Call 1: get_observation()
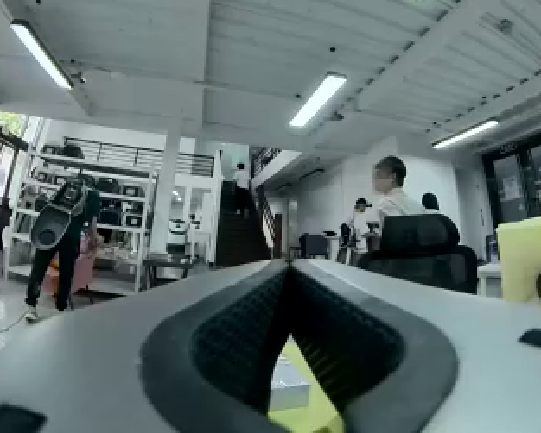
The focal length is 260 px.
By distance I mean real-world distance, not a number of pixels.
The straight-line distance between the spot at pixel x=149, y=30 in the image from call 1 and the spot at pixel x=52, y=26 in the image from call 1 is 1.13 m.
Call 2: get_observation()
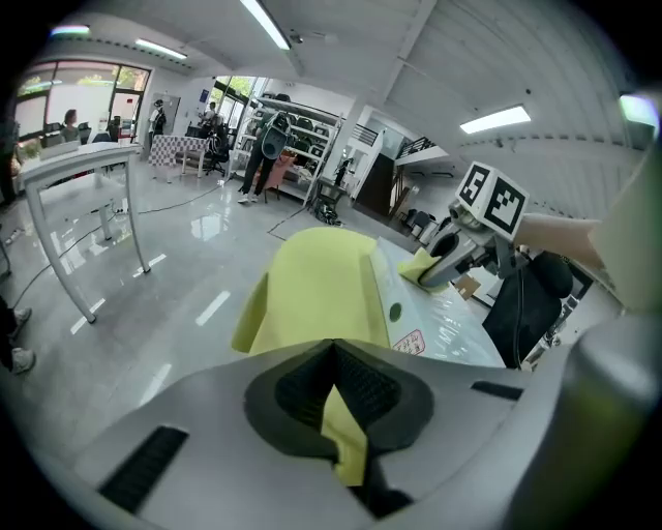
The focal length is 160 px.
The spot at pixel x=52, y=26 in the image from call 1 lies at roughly 1.74 m from the camera.
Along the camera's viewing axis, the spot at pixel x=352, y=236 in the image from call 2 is 0.49 m out.
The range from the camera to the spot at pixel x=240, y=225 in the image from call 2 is 1.62 m.
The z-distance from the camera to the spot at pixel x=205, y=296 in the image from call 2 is 0.83 m.
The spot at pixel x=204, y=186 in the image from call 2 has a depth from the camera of 2.07 m.
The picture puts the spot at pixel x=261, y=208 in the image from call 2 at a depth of 2.19 m.
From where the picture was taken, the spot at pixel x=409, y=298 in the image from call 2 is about 0.20 m away.
